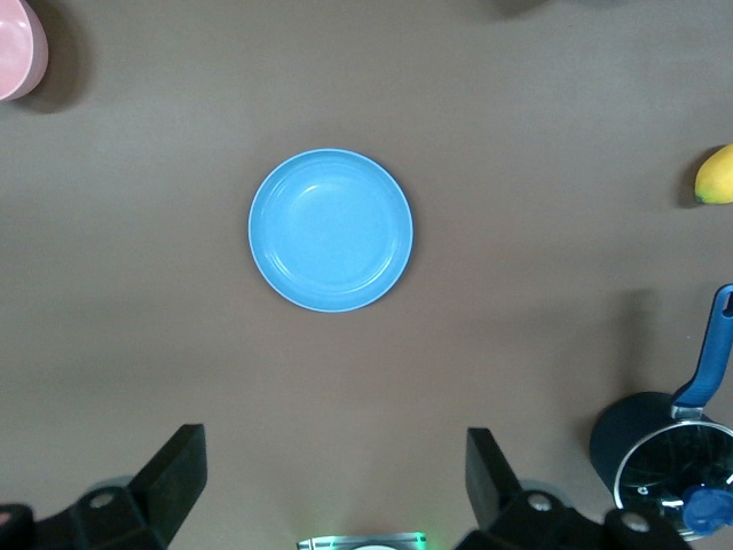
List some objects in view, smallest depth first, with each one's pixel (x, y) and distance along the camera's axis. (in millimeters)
blue plate: [330, 229]; 553 mm
saucepan with blue handle: [660, 453]; 587 mm

